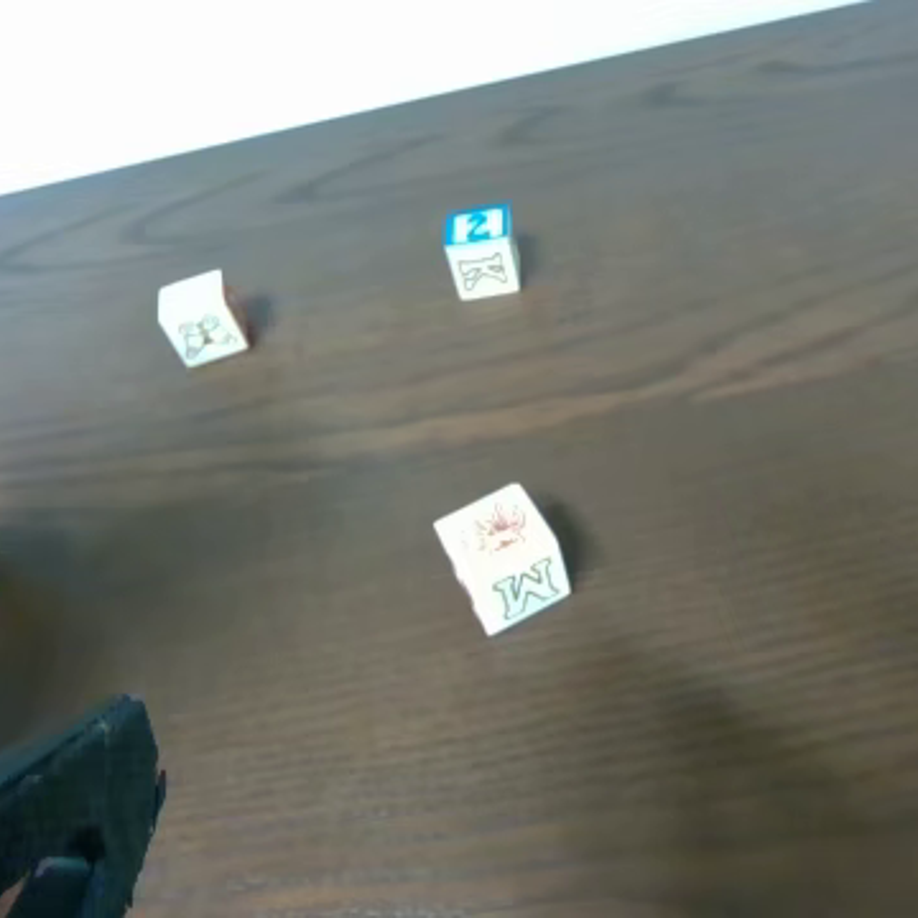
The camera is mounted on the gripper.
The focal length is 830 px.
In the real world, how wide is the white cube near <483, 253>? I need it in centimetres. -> Around 3.1 centimetres, I'd say.
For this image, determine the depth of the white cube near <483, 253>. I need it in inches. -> The camera is 14.7 inches from the white cube near <483, 253>.
